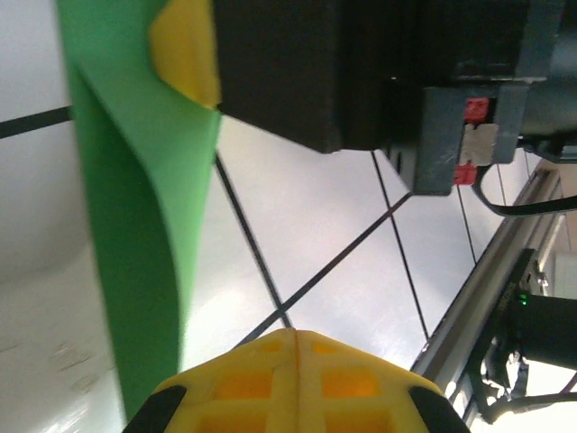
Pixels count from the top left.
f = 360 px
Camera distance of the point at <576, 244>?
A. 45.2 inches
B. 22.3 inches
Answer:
B
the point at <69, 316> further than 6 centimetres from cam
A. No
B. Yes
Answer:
B
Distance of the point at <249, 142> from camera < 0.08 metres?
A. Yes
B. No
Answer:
B
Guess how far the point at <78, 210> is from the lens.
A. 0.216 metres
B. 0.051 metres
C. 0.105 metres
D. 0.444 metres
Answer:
C
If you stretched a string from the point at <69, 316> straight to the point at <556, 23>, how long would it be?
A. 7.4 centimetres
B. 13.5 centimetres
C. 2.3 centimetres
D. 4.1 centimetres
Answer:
B
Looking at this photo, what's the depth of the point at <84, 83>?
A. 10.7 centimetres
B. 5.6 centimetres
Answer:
A
